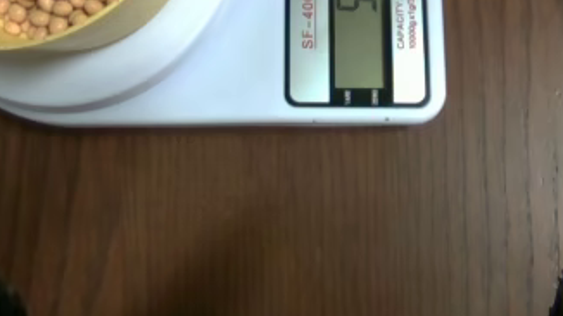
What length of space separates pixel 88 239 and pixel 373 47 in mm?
138

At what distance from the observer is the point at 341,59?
0.692 ft

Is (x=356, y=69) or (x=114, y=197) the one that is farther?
(x=114, y=197)

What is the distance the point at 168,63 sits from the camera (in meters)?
0.21

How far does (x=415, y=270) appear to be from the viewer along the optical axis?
0.21 metres

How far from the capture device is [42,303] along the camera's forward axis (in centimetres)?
23.1

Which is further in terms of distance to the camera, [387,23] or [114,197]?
[114,197]

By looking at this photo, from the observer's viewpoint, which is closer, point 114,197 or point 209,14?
point 209,14

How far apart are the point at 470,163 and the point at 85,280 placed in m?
0.16

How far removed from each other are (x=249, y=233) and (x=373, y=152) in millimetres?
58

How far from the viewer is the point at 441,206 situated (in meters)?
0.22

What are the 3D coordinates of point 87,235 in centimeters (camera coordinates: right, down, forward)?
(-7.9, 3.1, 23.2)

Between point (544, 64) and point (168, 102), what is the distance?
0.489ft

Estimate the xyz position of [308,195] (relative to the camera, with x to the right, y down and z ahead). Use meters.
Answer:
(0.011, 0.015, 0.223)

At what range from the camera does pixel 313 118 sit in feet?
0.68

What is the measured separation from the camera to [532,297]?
209 millimetres

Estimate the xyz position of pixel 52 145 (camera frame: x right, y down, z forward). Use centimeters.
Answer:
(-9.7, -0.5, 24.0)

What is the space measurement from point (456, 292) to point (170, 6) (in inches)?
5.87

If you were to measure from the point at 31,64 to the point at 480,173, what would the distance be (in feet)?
0.57

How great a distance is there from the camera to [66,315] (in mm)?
229

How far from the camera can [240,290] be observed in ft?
0.72
